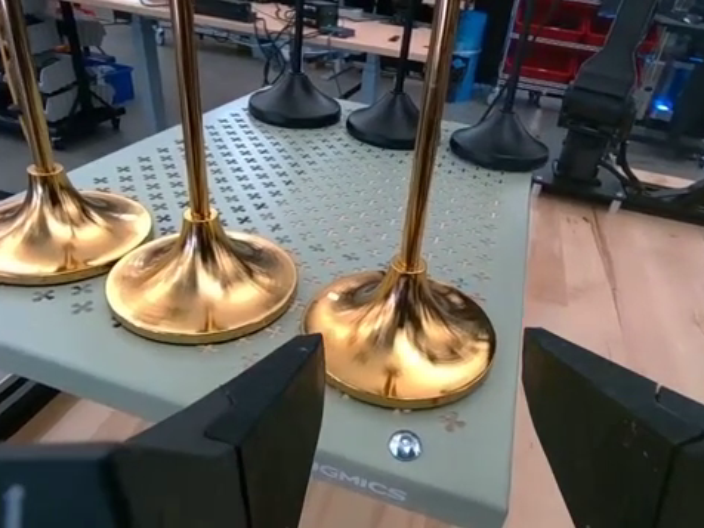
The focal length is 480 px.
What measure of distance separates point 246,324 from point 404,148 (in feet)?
0.666

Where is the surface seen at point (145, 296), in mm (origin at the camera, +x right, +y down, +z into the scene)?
(-69, 11, 164)

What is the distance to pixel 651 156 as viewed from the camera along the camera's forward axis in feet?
11.075

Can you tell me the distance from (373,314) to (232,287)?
0.050m

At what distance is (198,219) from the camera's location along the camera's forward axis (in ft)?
0.540

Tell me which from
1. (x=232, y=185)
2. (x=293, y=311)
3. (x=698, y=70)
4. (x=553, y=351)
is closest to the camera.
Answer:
(x=553, y=351)

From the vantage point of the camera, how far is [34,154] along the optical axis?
0.593ft

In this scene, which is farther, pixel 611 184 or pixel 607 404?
pixel 611 184

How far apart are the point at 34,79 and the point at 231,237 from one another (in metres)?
0.084

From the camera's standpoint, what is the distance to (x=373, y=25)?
2.209 metres

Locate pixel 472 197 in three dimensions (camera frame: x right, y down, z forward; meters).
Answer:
(0.069, -0.038, 0.268)

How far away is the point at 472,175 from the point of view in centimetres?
29.4

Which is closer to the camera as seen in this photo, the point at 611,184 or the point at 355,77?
the point at 611,184

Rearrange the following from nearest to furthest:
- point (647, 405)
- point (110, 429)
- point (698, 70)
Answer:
point (647, 405) < point (110, 429) < point (698, 70)

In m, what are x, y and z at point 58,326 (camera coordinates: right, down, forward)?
(-0.095, 0.020, 0.160)

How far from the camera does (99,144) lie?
271.2cm

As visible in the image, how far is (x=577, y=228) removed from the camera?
57.6 cm

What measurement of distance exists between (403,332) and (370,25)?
92.10 inches

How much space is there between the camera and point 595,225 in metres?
0.588

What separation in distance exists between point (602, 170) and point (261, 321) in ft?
2.129

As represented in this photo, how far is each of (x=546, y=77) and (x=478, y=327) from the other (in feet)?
15.018

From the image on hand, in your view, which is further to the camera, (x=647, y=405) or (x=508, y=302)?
(x=508, y=302)

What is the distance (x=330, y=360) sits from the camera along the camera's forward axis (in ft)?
0.489
